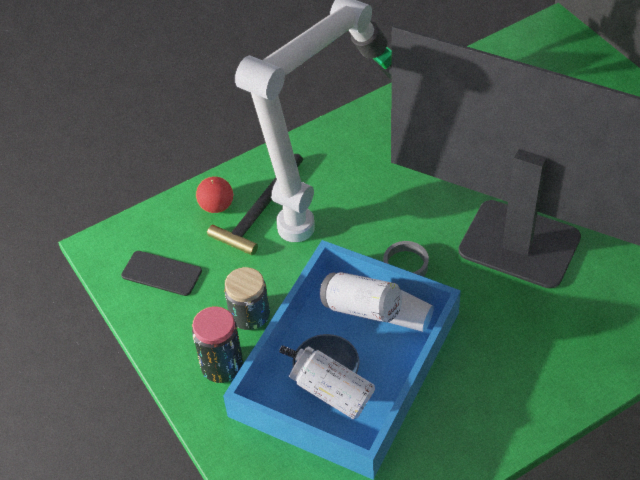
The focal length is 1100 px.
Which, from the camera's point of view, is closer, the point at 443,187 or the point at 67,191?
the point at 443,187

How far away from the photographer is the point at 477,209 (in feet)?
7.715

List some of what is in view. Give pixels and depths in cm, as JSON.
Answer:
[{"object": "jar", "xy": [247, 298], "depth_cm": 210.0}, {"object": "hammer", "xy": [247, 221], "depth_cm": 232.8}]

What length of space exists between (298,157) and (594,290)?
0.700m

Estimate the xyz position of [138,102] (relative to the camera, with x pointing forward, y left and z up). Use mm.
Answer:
(3668, 604, 458)

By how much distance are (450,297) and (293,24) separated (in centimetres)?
199.5

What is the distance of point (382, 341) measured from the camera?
2148 millimetres

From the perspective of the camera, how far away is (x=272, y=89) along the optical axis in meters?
1.920

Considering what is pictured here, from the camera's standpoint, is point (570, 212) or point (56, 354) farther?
point (56, 354)

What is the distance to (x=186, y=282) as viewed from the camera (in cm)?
225.4

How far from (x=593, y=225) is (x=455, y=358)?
1.220 feet

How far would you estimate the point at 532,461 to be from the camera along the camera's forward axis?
6.484 feet

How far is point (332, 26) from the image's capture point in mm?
2138

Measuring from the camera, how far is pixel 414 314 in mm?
2110

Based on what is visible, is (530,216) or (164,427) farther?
(164,427)

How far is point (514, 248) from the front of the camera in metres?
2.255

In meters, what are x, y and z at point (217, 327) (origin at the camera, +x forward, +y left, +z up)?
(2.011, 0.187, -0.160)

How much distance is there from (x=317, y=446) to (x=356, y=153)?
2.478 ft
